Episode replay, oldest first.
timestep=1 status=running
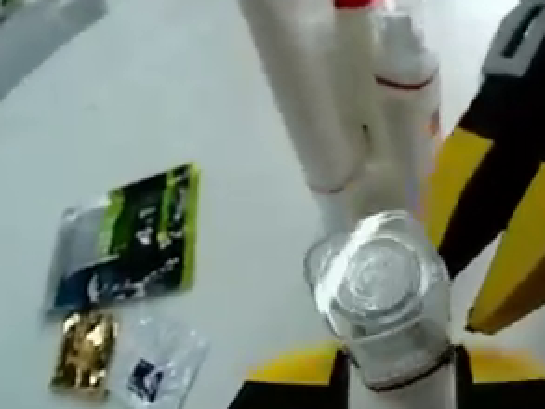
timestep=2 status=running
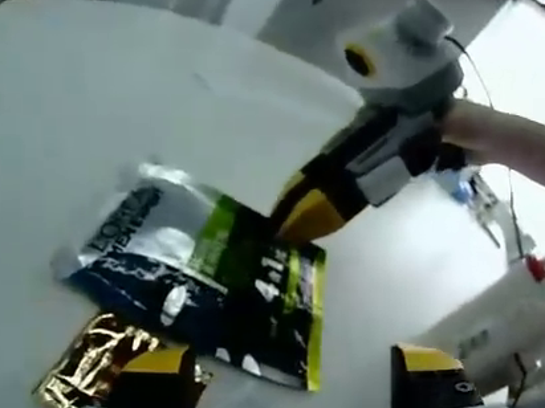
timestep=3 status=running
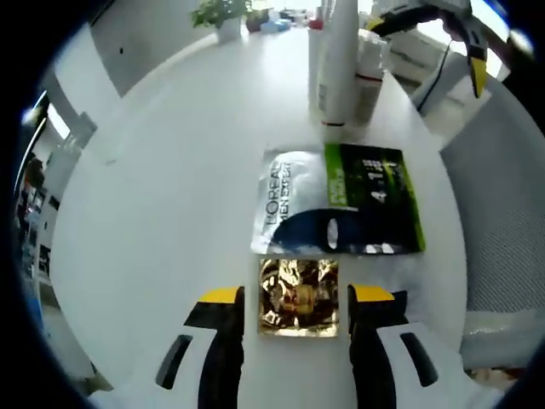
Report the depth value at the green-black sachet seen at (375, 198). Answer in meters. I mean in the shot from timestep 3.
0.155
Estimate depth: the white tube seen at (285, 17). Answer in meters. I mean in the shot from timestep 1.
0.143
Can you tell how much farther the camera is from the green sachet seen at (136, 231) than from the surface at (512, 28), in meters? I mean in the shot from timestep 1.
0.195
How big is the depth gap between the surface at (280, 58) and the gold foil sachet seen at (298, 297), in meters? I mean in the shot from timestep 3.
0.188
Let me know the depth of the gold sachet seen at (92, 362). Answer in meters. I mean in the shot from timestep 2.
0.088
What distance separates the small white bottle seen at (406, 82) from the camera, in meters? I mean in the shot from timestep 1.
0.176
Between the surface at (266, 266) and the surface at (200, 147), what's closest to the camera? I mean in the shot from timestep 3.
surface at (266, 266)
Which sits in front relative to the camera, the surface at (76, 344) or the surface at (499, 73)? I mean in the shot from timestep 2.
surface at (76, 344)
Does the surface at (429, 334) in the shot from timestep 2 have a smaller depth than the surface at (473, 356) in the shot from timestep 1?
No
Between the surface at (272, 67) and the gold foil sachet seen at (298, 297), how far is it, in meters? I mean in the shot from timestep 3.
0.404
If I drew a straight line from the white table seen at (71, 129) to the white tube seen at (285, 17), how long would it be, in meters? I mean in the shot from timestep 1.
0.447
